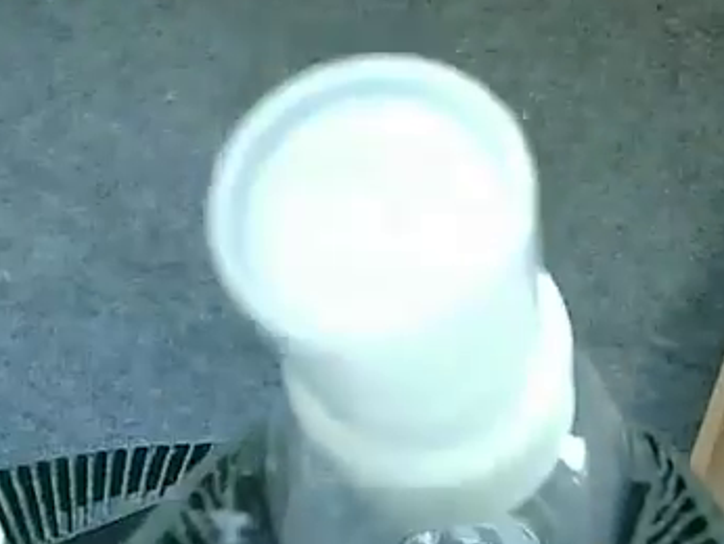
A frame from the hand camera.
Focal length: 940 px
Order the point at (80, 227) and the point at (222, 396) by distance to the camera: which is closest?
Answer:
The point at (222, 396).
Range to the point at (331, 44)? Measure in centimeters. Spell it out.
Answer:
Forty-two centimetres.
Along the viewing direction, how far away is the point at (36, 319)? Measure in centimeters. Spell it out.
Answer:
Thirty-eight centimetres.
The point at (580, 160) vs the point at (670, 532): is the first one nearer the camera?
Answer:
Nope.
